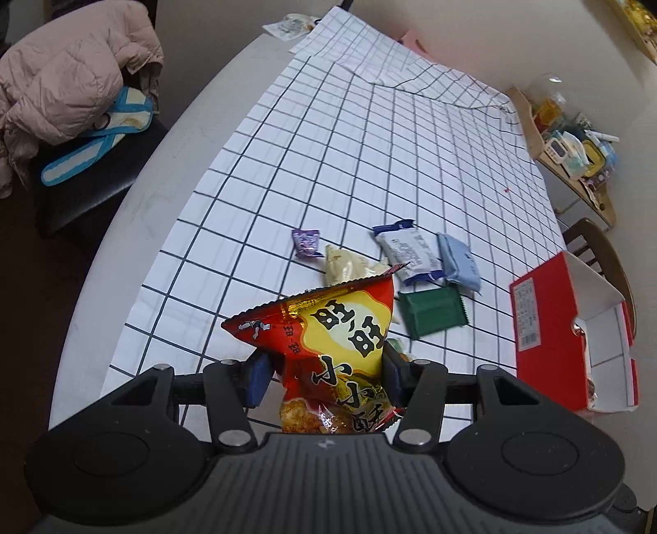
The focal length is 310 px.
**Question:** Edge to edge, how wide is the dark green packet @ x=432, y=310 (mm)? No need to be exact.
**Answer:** Approximately 48 mm.

